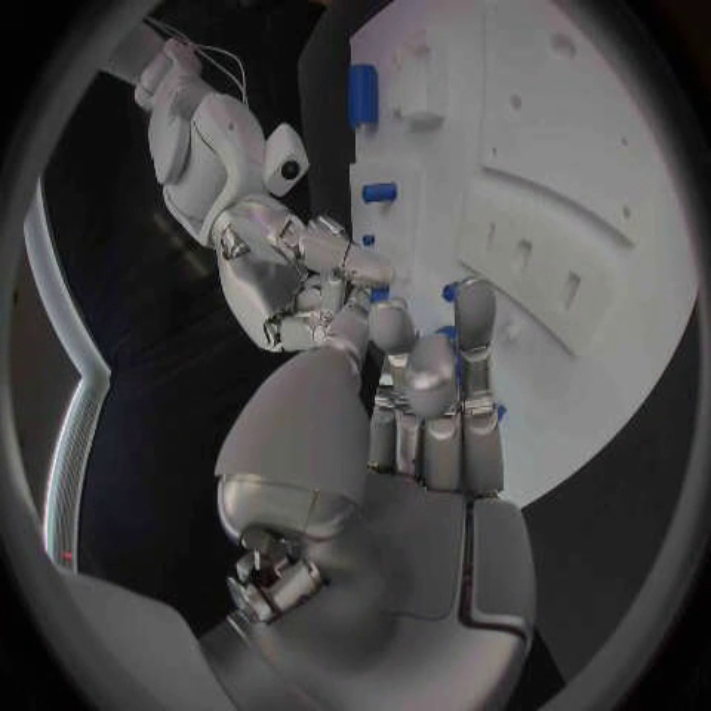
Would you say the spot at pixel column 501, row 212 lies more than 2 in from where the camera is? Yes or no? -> Yes
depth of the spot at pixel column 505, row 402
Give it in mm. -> It's 148 mm away.
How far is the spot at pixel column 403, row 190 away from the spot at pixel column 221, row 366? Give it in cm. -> About 102.9 cm, straight-line.
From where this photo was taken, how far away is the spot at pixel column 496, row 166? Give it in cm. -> It's 9.4 cm away.
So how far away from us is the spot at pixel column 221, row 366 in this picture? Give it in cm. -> Around 87.7 cm.
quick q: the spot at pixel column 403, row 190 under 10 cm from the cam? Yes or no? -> No
